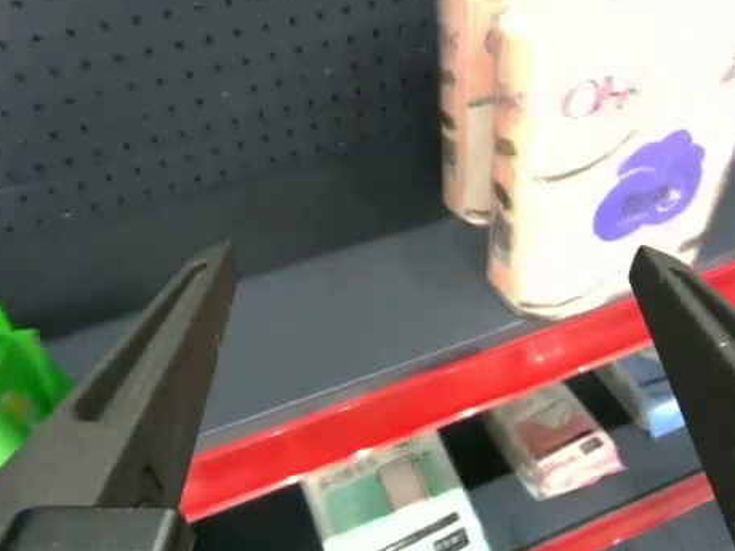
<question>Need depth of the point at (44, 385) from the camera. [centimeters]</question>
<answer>27.4</answer>
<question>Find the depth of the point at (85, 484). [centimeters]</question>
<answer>7.3</answer>
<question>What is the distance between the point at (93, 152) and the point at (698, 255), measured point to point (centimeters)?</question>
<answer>49.4</answer>
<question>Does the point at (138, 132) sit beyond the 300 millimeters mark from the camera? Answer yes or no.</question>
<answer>yes</answer>
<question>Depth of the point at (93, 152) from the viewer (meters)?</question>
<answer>0.477</answer>
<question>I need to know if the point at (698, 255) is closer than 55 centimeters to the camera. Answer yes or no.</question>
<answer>yes</answer>
